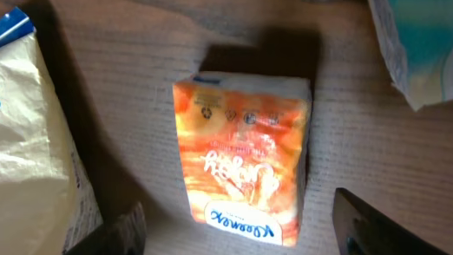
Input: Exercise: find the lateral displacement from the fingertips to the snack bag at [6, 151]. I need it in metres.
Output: Looks like 0.110 m to the left.
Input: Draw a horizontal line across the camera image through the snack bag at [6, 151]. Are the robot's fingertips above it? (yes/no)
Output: No.
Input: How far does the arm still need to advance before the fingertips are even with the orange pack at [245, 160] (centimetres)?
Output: Close to 2.1 cm.
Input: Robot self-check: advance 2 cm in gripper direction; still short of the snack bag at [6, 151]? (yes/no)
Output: Yes.
